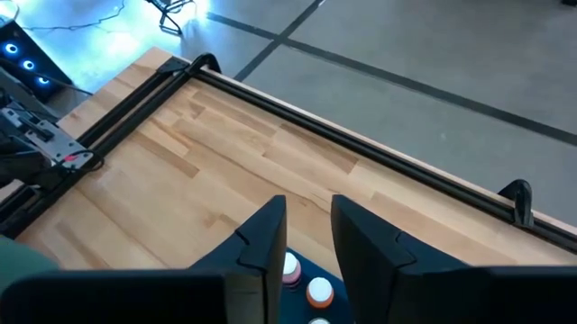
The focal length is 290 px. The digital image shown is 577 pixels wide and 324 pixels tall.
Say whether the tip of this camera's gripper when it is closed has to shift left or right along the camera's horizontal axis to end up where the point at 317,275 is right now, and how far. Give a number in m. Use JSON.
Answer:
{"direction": "right", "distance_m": 0.032}

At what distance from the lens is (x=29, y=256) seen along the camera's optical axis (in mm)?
435

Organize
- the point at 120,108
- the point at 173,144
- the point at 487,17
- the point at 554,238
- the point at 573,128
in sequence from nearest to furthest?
1. the point at 554,238
2. the point at 173,144
3. the point at 120,108
4. the point at 573,128
5. the point at 487,17

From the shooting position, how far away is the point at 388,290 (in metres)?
0.064

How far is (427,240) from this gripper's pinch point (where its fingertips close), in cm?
42.2

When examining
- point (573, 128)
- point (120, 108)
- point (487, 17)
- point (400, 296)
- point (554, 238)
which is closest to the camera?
point (400, 296)

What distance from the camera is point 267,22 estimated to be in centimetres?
230.7

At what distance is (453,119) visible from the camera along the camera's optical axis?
5.359ft

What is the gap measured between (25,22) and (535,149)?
4.100m

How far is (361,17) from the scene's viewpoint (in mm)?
2222

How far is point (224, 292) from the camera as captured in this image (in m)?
0.033

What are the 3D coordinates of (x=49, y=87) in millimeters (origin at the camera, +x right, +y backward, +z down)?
(-1657, -2019, -503)

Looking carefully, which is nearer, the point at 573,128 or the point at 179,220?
the point at 179,220

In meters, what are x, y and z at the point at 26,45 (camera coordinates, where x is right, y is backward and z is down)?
(-1.631, -1.817, -0.717)

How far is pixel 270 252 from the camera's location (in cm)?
6.5

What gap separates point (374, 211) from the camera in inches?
19.40

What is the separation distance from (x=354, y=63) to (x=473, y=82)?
730 mm

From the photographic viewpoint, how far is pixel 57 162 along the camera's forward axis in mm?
574

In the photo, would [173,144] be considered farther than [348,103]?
No

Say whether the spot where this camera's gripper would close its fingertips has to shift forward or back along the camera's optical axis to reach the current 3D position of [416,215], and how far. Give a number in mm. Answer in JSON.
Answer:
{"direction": "forward", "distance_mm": 372}

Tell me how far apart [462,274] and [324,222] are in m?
0.459

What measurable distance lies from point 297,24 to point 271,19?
0.224 metres

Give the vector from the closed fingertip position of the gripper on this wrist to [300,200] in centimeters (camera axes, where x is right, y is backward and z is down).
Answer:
(1.3, -40.8, 5.2)

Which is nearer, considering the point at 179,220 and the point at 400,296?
the point at 400,296

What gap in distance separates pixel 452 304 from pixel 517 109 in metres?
2.048

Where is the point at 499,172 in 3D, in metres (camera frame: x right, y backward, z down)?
(1.045, -1.431, 0.061)

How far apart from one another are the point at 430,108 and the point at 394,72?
35.3 centimetres
